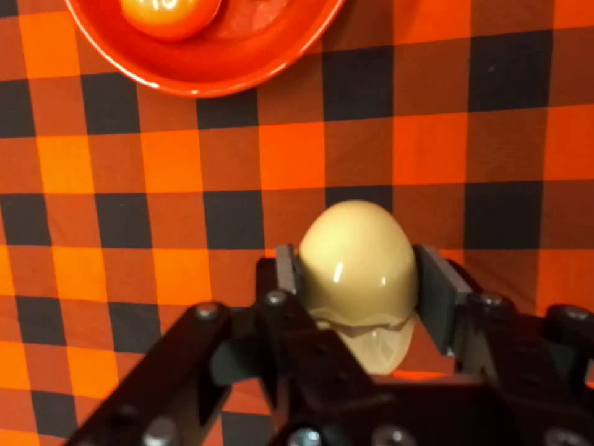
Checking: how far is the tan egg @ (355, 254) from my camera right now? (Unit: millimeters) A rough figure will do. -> 153 mm
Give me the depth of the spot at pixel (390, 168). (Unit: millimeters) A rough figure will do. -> 278 mm
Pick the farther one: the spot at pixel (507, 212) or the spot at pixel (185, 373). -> The spot at pixel (507, 212)
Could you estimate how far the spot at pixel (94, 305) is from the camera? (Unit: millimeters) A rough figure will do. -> 334 mm
